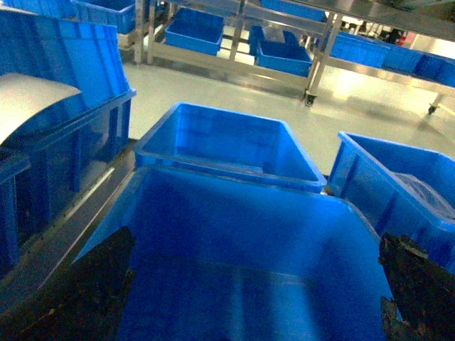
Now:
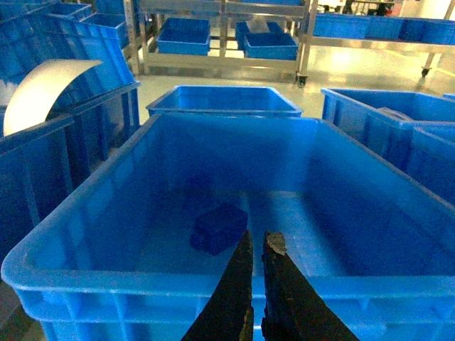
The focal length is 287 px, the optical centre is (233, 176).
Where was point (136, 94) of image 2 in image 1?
[129, 106]
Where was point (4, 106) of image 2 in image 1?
out of view
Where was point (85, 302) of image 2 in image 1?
out of view
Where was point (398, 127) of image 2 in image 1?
[437, 226]
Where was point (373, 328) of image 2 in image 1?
out of view
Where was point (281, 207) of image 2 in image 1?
[281, 301]
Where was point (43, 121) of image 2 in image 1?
out of view
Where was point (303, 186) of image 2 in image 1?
[310, 273]
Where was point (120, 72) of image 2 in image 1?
[112, 81]
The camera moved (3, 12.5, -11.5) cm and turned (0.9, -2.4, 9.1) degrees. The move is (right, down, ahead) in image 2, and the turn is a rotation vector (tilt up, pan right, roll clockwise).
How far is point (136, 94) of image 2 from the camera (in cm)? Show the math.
Match in image 1: (129, 106)
Lens distortion: small
With the camera's turn undone = (129, 106) rotated by (-0.9, 2.4, -9.1) degrees = (133, 128)
Disparity in y = 128 - 94 = 34 px
Pixels from centre = 128 - 176 = -48 px
Depth = (focal length * move down - pixels from centre * move ahead) / disparity = (287 * 12.5 - (-48) * (-11.5)) / 34 = (3587.5 - 552) / 34 = 3035.5 / 34 = 89.3 cm
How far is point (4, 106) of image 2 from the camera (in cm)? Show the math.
Match in image 1: out of view, so can't triangulate
Depth by eye ≈ 51.1 cm
